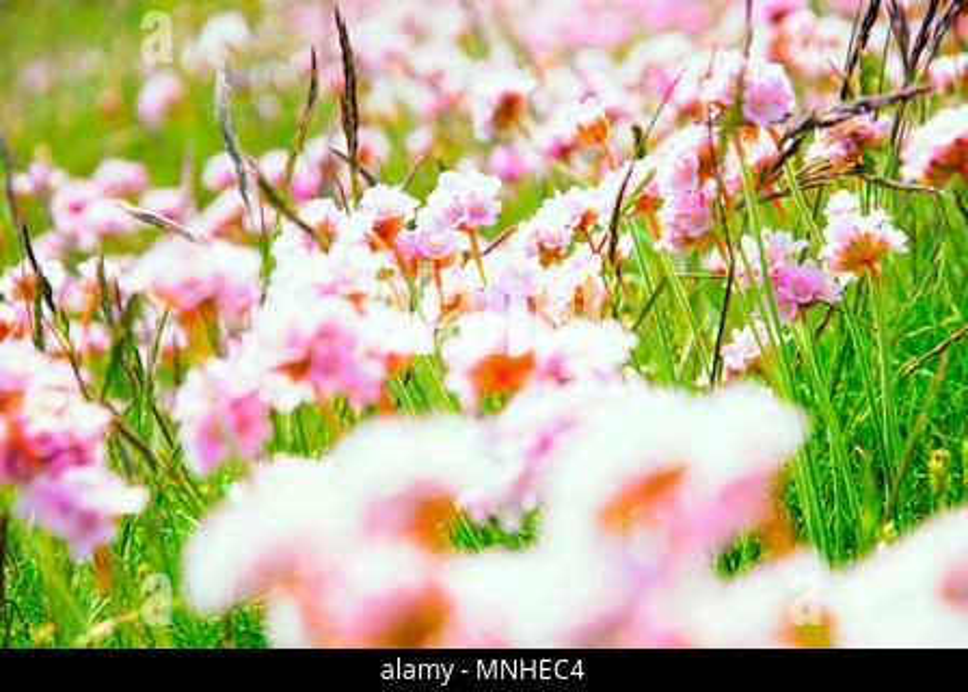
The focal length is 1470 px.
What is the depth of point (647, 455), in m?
0.226
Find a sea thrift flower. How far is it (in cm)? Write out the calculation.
Position in the image: (78, 507)
Edge pixels: (14, 507), (145, 502)
Apparent span = sqrt((145 - 14)**2 + (507 - 502)**2) = 131 px
Actual span ~ 2.5 cm
Depth = focal length * actual span / apparent span = 1470 * 2.5 / 131 = 28.1 cm
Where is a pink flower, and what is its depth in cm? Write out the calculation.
Position in the image: (221, 414)
Edge pixels: (206, 474), (232, 362)
Apparent span = sqrt((232 - 206)**2 + (474 - 362)**2) = 115 px
Actual span ~ 2.2 cm
Depth = focal length * actual span / apparent span = 1470 * 2.2 / 115 = 28.1 cm
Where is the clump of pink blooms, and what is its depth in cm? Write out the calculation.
Position in the image: (858, 236)
Edge pixels: (826, 208), (882, 258)
Apparent span = sqrt((882 - 826)**2 + (258 - 208)**2) = 75 px
Actual span ~ 1.9 cm
Depth = focal length * actual span / apparent span = 1470 * 1.9 / 75 = 37.2 cm
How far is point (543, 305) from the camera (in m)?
0.363
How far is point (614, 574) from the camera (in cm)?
22.1
